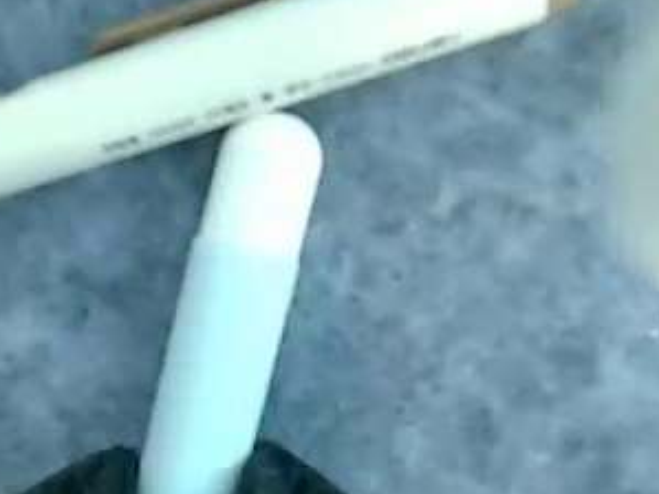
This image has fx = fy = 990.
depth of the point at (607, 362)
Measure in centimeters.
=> I'd say 11.9 centimeters.
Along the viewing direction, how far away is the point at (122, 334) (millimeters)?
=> It's about 120 millimeters away.
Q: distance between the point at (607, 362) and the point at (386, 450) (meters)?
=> Somewhere around 0.028 meters.
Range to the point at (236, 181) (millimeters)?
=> The camera is 112 millimeters from the point at (236, 181).
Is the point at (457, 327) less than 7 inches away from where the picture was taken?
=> Yep.
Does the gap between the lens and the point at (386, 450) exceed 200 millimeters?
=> Nope.
